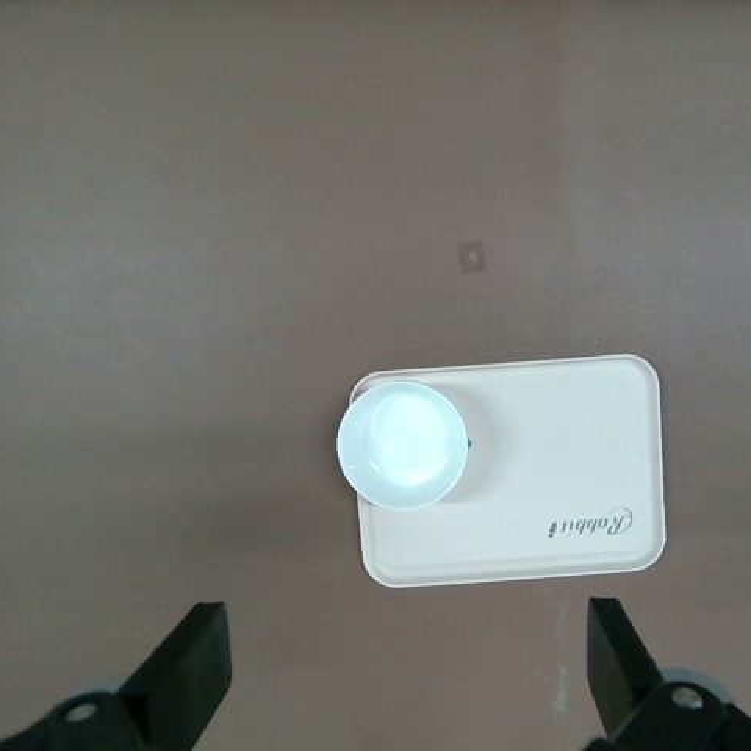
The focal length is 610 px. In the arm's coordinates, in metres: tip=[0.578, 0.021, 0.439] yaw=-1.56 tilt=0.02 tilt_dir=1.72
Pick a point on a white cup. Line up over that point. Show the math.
White cup: at (401, 437)
Where the gripper would land: (446, 409)
Error right in the picture ≈ -0.045 m
Error up in the picture ≈ -0.030 m
Picture right, in the arm's axes = (cos(yaw), sin(yaw)) = (cos(-1.56), sin(-1.56)) = (0.011, -1.000)
Picture up, in the arm's axes = (-sin(yaw), cos(yaw)) = (1.000, 0.011)
Move = error right × picture right + error up × picture up = -0.045 × (0.011, -1.000) + (-0.030) × (1.000, 0.011) = (-0.030, 0.045) m
Target = tip + move = (0.578, 0.021) + (-0.030, 0.045) = (0.548, 0.066) m
Length of the move = √((-0.030)² + 0.045²) = 0.054 m
Lined up already (within 0.02 m)? 0.054 ≥ 0.02, so no
